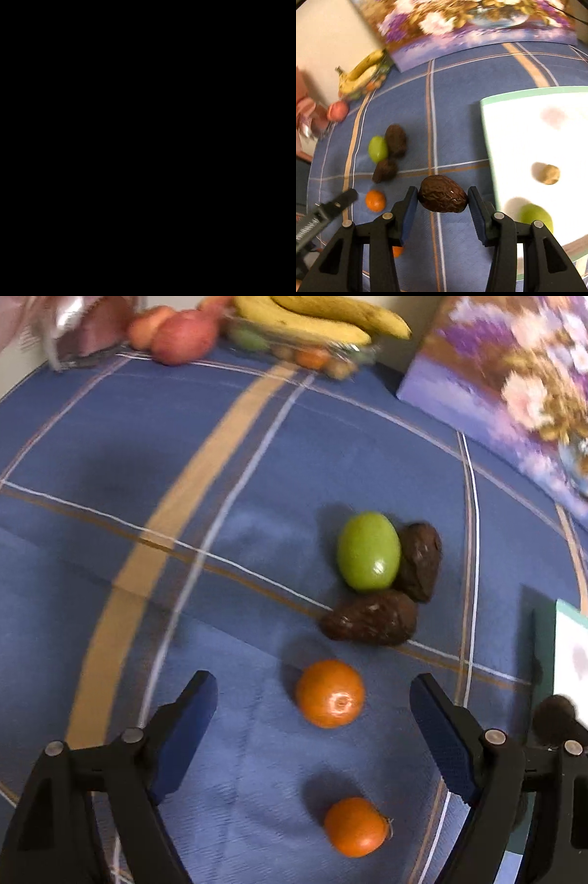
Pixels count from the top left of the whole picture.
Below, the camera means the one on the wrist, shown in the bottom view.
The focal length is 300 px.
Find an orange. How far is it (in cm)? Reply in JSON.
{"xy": [329, 692], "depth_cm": 14.0}
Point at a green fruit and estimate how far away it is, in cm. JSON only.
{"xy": [369, 551], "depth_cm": 17.1}
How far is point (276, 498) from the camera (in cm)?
20.4
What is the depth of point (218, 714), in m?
0.147
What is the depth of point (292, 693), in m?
0.161
